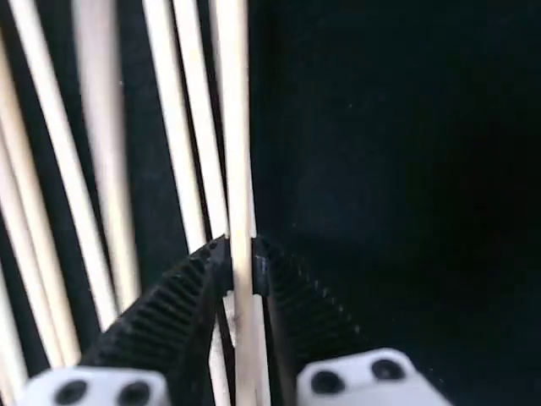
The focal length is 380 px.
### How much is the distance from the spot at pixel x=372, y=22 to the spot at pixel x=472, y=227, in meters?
Estimated: 0.080 meters.

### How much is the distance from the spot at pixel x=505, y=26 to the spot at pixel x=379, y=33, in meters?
Estimated: 0.040 meters.

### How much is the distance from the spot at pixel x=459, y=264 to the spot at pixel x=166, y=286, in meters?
Estimated: 0.106 meters.

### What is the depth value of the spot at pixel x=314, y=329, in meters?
Estimated at 0.091 meters.

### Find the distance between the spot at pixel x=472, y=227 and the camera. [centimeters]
13.9 centimeters.

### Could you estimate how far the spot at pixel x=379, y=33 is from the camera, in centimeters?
About 11.8 centimeters from the camera.

